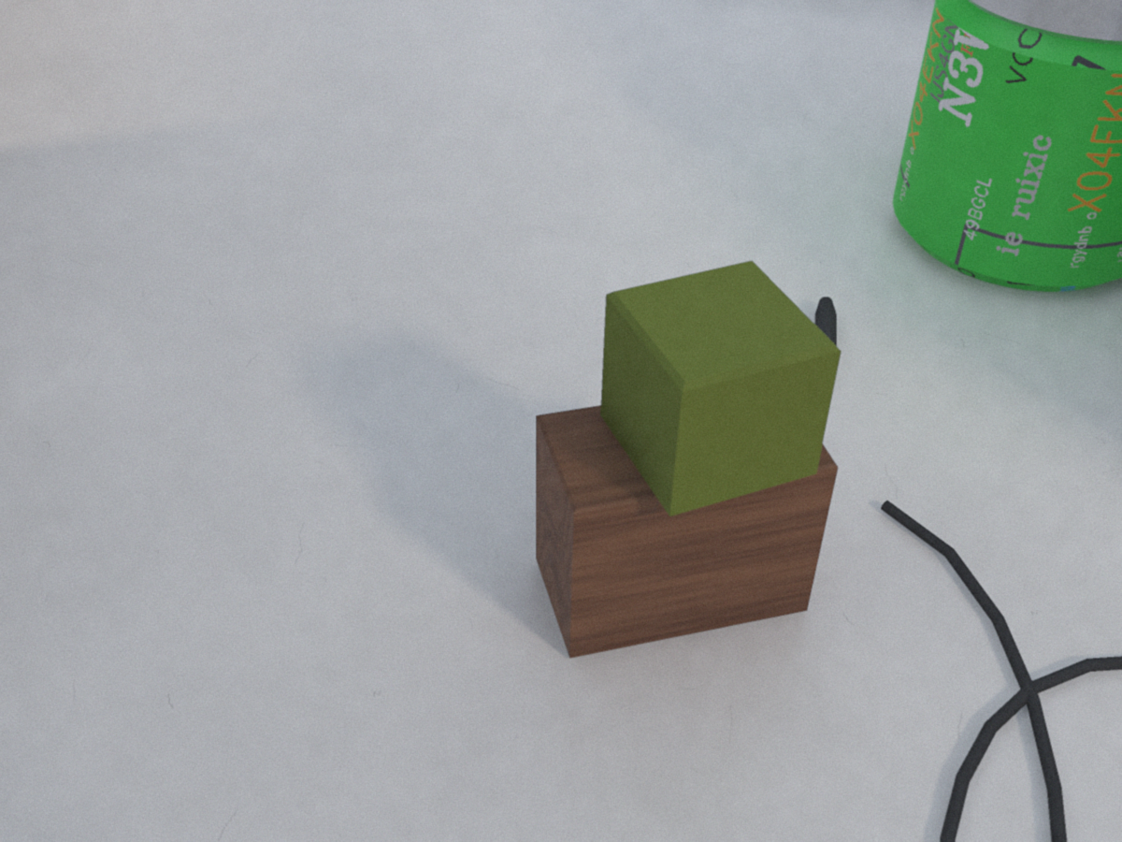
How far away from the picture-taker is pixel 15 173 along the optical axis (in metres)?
0.43

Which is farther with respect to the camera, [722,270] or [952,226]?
[952,226]

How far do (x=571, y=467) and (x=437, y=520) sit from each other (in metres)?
0.06

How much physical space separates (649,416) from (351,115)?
28.5 centimetres

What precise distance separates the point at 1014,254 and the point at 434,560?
207mm

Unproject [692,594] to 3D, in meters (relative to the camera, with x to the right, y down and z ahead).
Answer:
(0.029, 0.038, 0.266)

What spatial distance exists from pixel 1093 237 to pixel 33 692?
31.6cm

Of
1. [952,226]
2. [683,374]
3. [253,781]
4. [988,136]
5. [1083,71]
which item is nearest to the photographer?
[683,374]

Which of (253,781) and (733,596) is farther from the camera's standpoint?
(733,596)

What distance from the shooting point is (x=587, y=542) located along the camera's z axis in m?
0.25

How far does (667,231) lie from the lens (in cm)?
41.0

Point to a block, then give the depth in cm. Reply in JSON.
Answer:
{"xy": [715, 384], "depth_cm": 21.9}

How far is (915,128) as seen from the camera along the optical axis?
0.39m

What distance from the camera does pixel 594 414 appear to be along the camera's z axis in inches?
10.34

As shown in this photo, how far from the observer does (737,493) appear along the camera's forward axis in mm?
241

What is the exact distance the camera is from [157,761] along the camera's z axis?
248 millimetres

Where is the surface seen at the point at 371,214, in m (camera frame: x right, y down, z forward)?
(-0.065, -0.071, 0.416)

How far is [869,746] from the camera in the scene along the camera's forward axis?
25.3 cm
